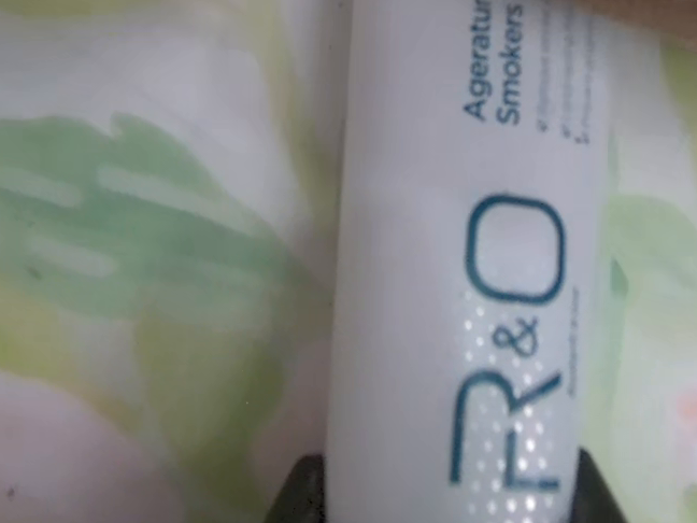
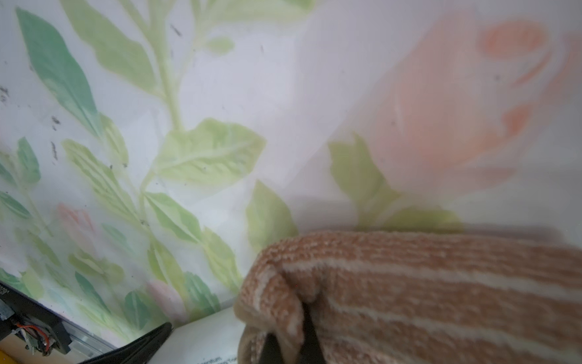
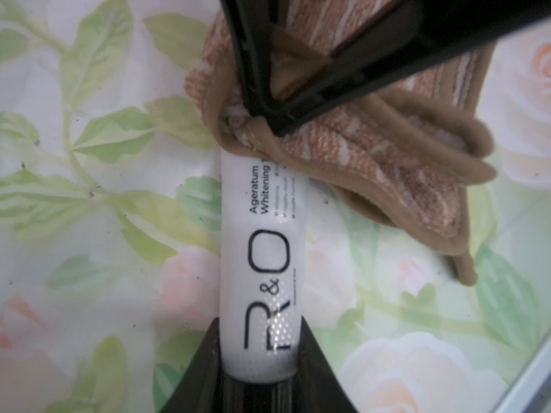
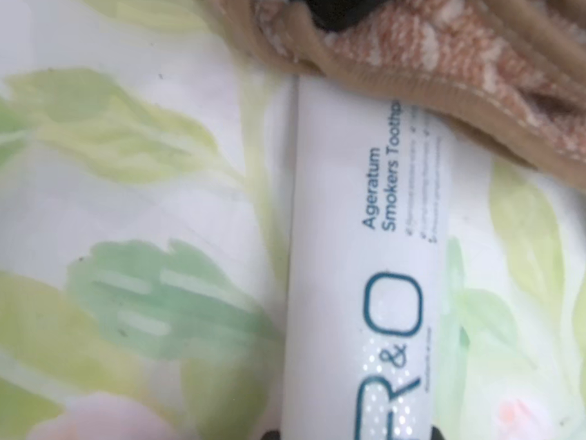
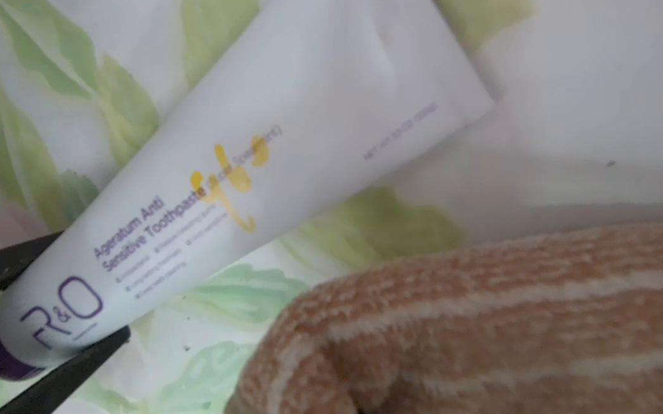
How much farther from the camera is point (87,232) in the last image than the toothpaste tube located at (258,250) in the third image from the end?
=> 4.5 centimeters
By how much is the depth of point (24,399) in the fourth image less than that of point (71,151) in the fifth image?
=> 4.4 centimeters
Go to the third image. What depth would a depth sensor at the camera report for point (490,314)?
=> Approx. 11.2 centimeters
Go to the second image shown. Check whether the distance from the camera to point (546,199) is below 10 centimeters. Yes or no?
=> Yes
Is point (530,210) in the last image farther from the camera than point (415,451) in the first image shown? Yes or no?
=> Yes
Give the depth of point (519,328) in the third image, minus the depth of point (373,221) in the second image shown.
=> 3.0 centimeters
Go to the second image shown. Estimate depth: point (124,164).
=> Approx. 11.8 centimeters
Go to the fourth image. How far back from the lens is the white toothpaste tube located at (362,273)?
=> Approx. 8.7 centimeters
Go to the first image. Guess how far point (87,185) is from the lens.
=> Approx. 9.5 centimeters
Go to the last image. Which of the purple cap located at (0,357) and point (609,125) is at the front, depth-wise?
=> Point (609,125)
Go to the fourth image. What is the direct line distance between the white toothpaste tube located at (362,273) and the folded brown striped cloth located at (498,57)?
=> Approx. 5.4 centimeters
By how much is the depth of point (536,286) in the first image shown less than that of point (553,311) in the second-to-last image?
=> 2.6 centimeters
